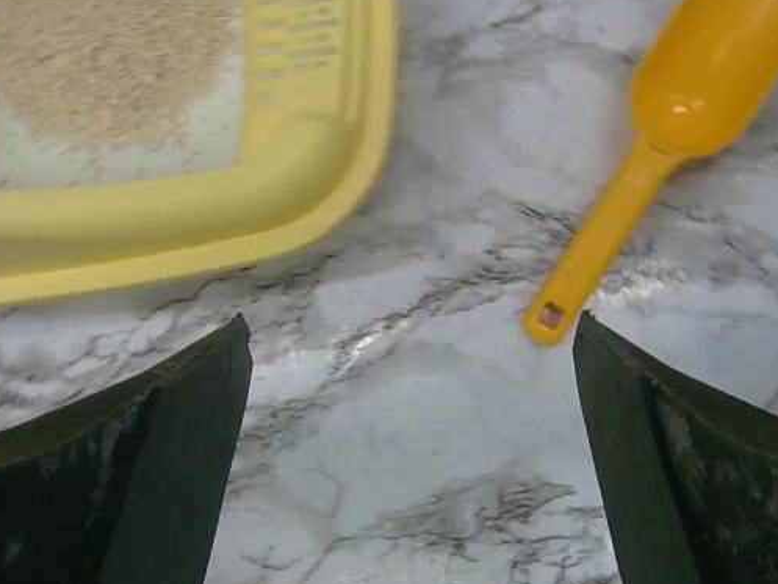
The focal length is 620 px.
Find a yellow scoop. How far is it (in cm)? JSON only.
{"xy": [705, 79], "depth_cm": 28.6}
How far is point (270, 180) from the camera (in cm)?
25.8
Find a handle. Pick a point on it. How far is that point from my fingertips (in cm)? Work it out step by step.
Where the fingertips would meet: pixel (411, 340), depth ≈ 14.9 cm
Handle: pixel (631, 191), depth ≈ 29.6 cm
Ahead = object depth - fingertip depth = 29.6 - 14.9 = 14.7 cm
Right of the fingertips ≈ 10.0 cm
Down from the fingertips ≈ -5.2 cm
Total distance = sqrt(ahead^2 + right^2 + down^2) = sqrt(14.7^2 + 10.0^2 + (-5.2)^2) = 18.5 cm
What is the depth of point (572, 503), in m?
0.316
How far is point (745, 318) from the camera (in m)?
0.316
